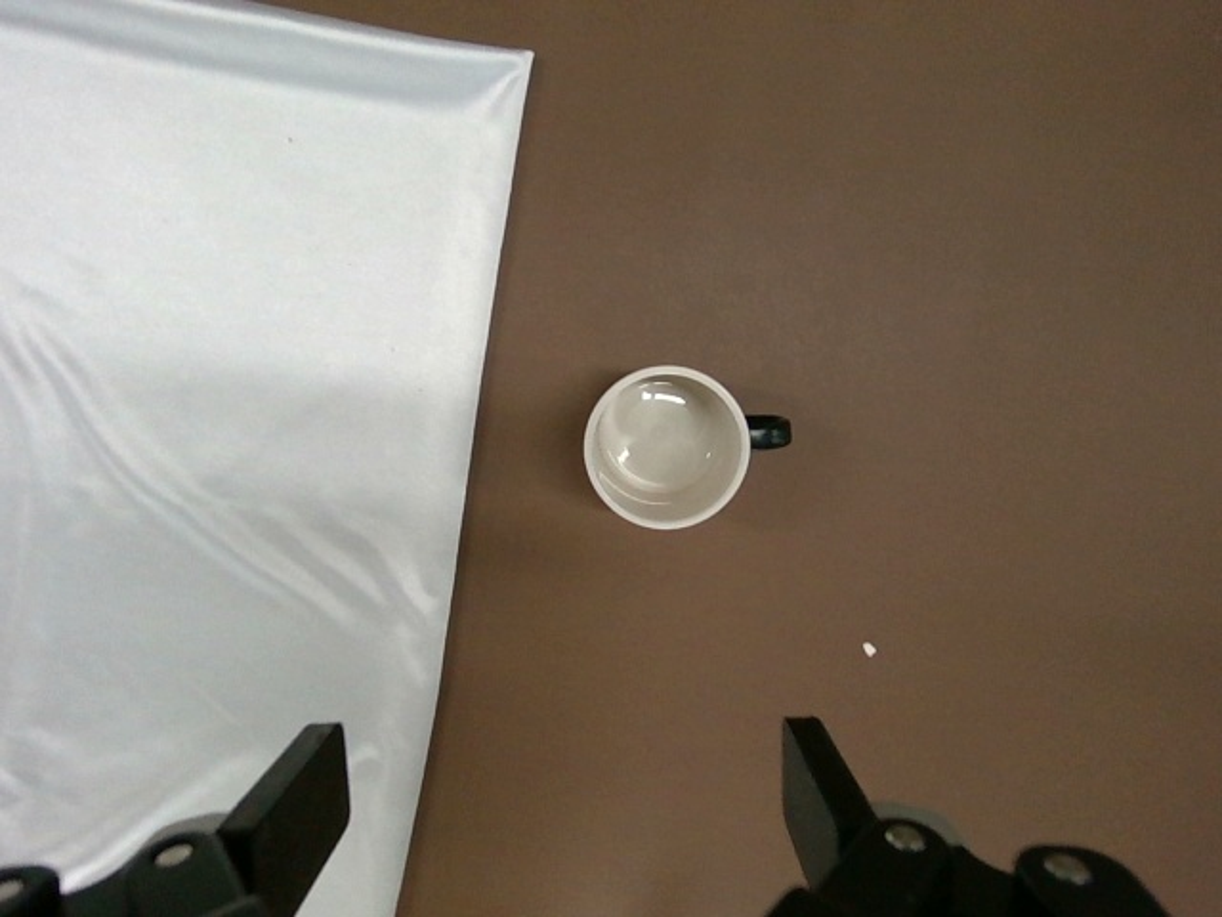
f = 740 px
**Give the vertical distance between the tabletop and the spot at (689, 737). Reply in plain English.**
Its height is 0.0 cm.

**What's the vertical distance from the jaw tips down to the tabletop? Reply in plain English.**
The drop is 35.0 cm.

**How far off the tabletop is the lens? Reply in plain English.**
The camera is at 50.4 cm.

